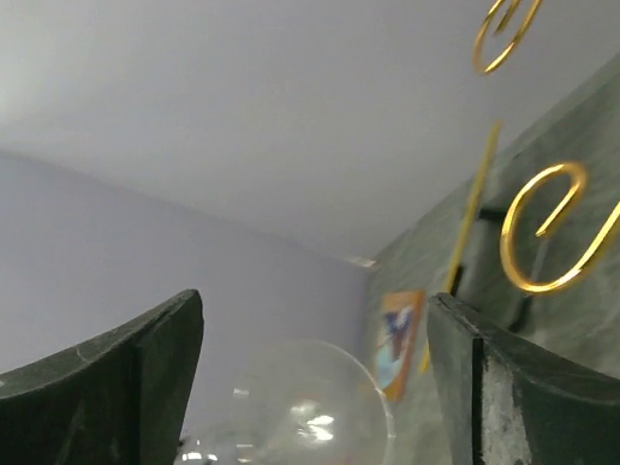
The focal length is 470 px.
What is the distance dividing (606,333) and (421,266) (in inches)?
17.03

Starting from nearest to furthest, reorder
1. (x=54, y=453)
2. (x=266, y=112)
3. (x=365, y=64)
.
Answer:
(x=54, y=453), (x=365, y=64), (x=266, y=112)

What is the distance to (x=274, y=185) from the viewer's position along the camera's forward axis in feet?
3.063

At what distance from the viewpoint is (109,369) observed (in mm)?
89

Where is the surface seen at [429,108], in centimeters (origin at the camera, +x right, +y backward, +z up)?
(17.8, -69.7, 18.4)

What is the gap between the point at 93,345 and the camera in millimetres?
101

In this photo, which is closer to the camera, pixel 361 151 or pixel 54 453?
pixel 54 453

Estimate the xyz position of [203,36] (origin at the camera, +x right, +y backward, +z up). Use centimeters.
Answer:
(-14.5, -66.0, 26.9)

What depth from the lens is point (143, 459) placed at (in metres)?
0.104

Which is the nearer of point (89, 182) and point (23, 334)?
point (23, 334)

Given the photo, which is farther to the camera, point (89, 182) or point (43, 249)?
point (89, 182)

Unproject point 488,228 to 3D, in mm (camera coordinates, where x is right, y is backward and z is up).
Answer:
(271, -703, 5)

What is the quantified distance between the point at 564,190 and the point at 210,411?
70.1 cm

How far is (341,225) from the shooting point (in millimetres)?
1017

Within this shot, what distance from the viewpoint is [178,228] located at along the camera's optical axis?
1018 mm

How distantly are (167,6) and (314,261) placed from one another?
2.050 feet

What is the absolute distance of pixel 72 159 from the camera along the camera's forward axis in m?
0.969

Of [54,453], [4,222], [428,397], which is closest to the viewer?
[54,453]

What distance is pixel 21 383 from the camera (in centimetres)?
7.9

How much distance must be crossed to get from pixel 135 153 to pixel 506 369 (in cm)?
93.0

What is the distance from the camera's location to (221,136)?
83.7 cm

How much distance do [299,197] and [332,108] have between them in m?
0.259

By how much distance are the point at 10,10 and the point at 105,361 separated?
0.773 metres
